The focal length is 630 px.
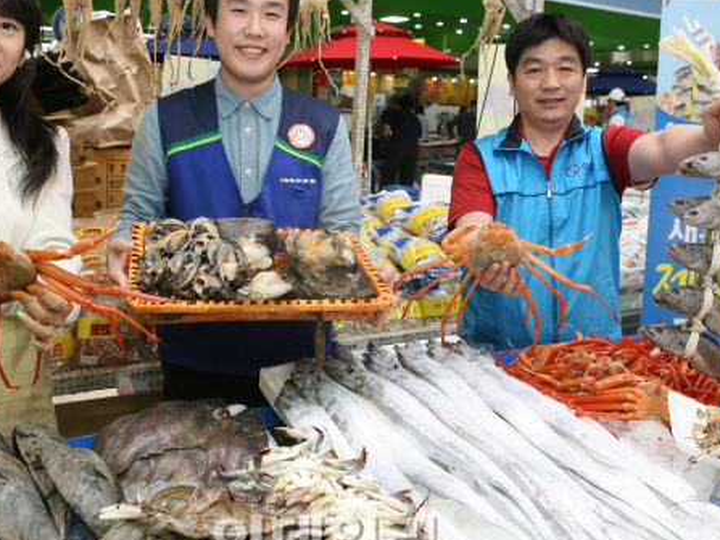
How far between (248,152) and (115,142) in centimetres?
236

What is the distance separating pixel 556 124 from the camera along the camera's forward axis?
204cm

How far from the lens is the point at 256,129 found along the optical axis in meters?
1.82

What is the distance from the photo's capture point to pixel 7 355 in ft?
5.06

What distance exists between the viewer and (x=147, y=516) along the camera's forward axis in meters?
0.95

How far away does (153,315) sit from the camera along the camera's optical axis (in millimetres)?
1270

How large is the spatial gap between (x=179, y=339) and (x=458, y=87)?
16488 millimetres

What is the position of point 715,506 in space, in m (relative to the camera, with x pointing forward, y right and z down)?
(1.16, 0.63, 0.42)

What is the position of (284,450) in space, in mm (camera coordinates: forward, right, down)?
(1139, -138, 324)

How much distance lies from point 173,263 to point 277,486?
516 mm

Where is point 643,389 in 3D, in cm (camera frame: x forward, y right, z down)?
(157, 68, 29)

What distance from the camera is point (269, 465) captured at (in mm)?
1112

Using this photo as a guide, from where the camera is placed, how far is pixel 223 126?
1.81m

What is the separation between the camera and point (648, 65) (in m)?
18.1

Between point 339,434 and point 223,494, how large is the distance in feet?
0.95

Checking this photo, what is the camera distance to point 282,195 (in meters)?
1.82

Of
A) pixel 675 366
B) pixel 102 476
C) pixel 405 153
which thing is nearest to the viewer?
pixel 102 476

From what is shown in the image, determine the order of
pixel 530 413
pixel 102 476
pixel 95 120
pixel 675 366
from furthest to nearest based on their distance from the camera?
1. pixel 95 120
2. pixel 675 366
3. pixel 530 413
4. pixel 102 476

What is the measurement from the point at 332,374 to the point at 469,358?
0.39 m

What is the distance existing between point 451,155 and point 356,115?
851 cm

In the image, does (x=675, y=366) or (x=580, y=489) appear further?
(x=675, y=366)

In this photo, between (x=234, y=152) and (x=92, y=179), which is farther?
(x=92, y=179)

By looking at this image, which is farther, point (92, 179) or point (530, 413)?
point (92, 179)
